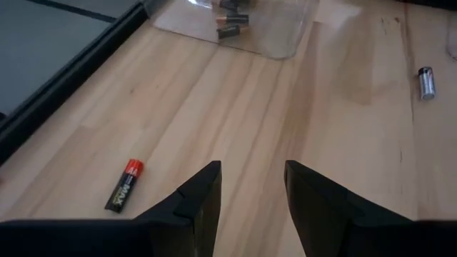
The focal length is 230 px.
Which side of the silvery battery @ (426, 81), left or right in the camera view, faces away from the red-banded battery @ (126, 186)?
right

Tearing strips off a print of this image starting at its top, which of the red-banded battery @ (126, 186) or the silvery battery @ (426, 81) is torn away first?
the silvery battery

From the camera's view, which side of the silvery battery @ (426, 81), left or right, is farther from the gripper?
right

